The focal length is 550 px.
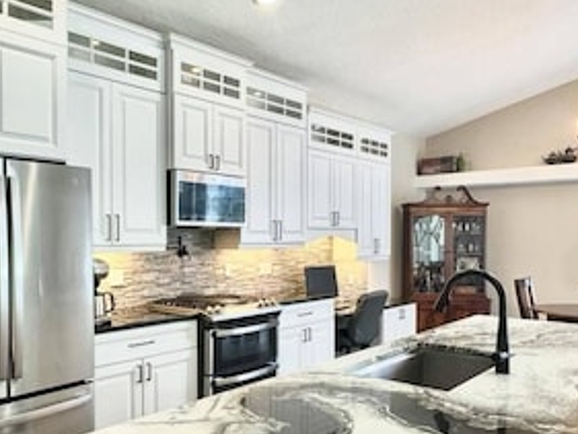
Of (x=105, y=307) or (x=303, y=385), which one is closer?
(x=303, y=385)

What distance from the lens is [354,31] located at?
411 centimetres

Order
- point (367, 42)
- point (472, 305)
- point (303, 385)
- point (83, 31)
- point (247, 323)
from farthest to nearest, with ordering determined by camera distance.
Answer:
point (472, 305) → point (367, 42) → point (247, 323) → point (83, 31) → point (303, 385)

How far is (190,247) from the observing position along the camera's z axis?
4093 millimetres

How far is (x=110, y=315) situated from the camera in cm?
320

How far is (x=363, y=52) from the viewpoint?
14.7ft

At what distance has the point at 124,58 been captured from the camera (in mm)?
3293

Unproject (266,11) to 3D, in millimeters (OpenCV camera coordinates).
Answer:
(-168, -1299, 3590)

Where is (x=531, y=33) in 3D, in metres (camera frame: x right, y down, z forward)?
(1.96, -1.48, 4.81)

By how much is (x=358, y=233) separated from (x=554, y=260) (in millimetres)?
2381

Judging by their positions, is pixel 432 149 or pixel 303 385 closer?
pixel 303 385

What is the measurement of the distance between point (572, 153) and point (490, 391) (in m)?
5.15

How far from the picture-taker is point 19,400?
2.27 m

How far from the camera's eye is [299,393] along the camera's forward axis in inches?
60.1

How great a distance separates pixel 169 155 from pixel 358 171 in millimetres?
2513

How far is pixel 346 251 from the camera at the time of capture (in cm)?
555

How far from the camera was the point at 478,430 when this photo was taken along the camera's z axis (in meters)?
1.28

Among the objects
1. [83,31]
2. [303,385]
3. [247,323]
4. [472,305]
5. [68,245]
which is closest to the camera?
[303,385]

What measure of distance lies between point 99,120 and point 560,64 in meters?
4.66

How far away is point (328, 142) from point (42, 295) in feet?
10.9

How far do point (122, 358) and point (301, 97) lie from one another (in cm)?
276

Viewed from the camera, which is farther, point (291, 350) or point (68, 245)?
point (291, 350)

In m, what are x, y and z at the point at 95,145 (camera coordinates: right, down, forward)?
(-1.12, -0.40, 3.08)
